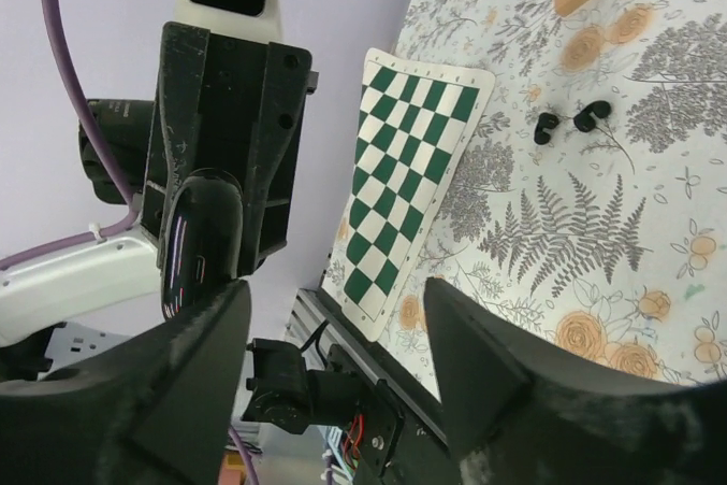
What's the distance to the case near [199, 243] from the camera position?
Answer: Around 13.6 centimeters
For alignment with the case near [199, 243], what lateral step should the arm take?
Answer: 4.0 centimeters left
